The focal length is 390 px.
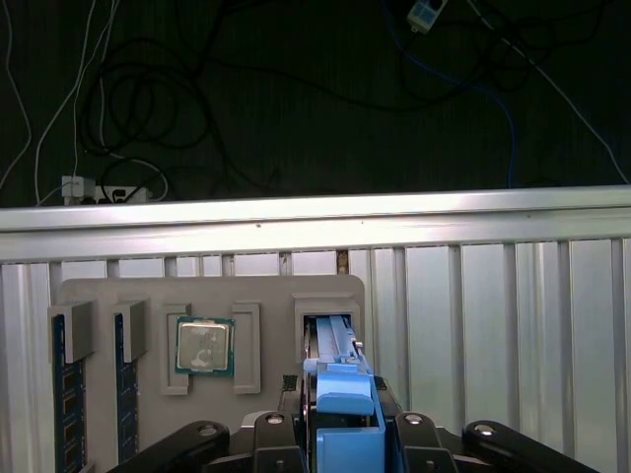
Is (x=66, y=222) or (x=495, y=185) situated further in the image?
(x=495, y=185)

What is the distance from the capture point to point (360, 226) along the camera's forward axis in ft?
0.90

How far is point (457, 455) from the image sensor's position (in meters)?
0.10

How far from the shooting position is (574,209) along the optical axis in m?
0.28

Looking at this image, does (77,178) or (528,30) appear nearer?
(77,178)

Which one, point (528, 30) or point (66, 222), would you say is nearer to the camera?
point (66, 222)

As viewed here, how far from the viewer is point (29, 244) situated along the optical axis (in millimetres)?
267

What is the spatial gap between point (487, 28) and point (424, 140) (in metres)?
0.37

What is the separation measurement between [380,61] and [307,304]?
103.7 cm

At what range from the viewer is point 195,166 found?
1.10 meters

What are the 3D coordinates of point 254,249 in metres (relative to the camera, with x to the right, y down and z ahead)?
(-0.042, 0.006, 0.272)

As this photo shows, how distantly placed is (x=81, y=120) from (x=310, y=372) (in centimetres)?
122.8

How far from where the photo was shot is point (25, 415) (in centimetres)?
26.9

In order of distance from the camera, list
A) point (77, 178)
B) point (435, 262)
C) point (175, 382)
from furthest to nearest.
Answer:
point (77, 178)
point (435, 262)
point (175, 382)

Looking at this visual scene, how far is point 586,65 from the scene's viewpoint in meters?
1.12

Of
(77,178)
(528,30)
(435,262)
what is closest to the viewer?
(435,262)

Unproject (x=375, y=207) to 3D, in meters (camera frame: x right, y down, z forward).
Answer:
(0.042, -0.024, 0.274)

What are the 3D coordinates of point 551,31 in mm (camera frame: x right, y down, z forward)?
(683, -610, 1115)

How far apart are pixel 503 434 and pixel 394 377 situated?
177 millimetres

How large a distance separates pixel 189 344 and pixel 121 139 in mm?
1032

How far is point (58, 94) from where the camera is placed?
109.9cm

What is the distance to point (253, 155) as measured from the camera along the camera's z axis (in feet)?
3.60

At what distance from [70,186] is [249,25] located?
2.192ft
